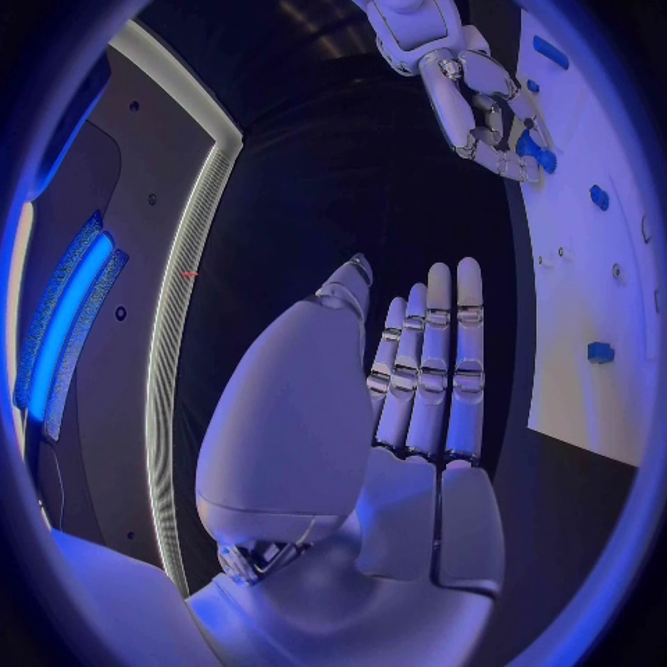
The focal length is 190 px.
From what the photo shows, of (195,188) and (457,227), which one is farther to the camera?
(195,188)

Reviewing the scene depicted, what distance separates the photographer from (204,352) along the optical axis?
0.822 metres

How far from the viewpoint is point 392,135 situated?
0.614m

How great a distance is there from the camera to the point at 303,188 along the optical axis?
727mm

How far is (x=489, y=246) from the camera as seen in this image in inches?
18.30

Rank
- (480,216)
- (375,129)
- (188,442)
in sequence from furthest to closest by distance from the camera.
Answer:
(188,442) → (375,129) → (480,216)

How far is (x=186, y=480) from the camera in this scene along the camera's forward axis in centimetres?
79.1

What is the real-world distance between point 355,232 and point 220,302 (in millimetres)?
681

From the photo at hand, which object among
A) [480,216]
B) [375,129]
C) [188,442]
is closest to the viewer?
[480,216]

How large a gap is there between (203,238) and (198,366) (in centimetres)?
63.5

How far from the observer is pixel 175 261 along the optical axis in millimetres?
844

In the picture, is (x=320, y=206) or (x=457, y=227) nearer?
(x=457, y=227)

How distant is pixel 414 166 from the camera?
0.563 m

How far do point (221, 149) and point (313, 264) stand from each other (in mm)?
1137

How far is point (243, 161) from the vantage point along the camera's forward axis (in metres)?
0.955

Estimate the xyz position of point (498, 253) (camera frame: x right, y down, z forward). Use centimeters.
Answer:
(51.8, -20.8, 45.5)

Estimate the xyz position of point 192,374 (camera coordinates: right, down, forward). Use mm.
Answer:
(-783, 174, 847)

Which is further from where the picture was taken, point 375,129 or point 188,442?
point 188,442

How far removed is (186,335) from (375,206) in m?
1.121

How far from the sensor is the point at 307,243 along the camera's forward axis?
67.8cm

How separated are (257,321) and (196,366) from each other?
48.0 cm

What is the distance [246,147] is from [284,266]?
965 millimetres

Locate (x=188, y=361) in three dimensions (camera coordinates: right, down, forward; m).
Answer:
(-0.838, 0.124, 0.875)
